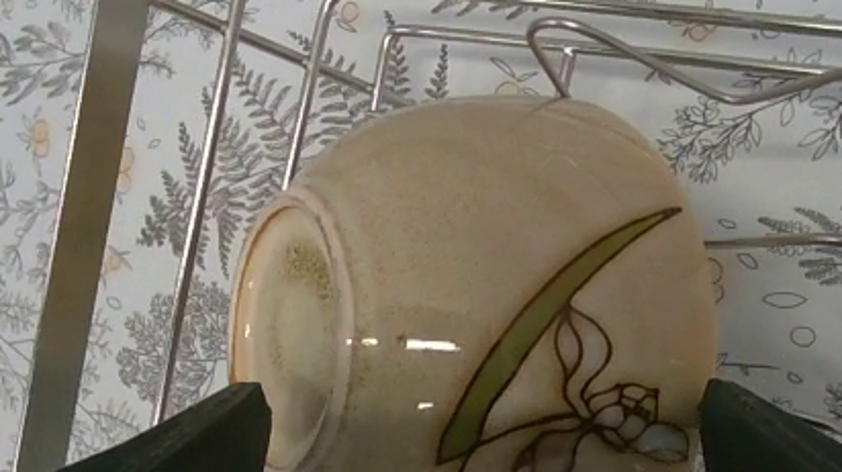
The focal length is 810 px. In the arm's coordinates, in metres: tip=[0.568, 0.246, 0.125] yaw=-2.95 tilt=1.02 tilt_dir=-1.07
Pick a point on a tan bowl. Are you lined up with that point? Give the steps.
Tan bowl: pixel (475, 329)
Where the gripper would land if it went straight down: (483, 402)
Gap right in the picture ≈ 0.006 m
Gap up in the picture ≈ 0.013 m
Picture right, in the arm's axes = (cos(yaw), sin(yaw)) = (cos(-2.95), sin(-2.95)) = (-0.982, -0.190)
Picture up, in the arm's axes = (-sin(yaw), cos(yaw)) = (0.190, -0.982)
Move = gap right × picture right + gap up × picture up = 0.006 × (-0.982, -0.190) + 0.013 × (0.190, -0.982) = (-0.003, -0.014) m
Goal = tip + move = (0.568, 0.246) + (-0.003, -0.014) = (0.565, 0.232) m
Distance to move = √((-0.003)² + (-0.014)²) = 0.014 m
Lined up (within 0.02 m)? 0.014 < 0.02, so yes
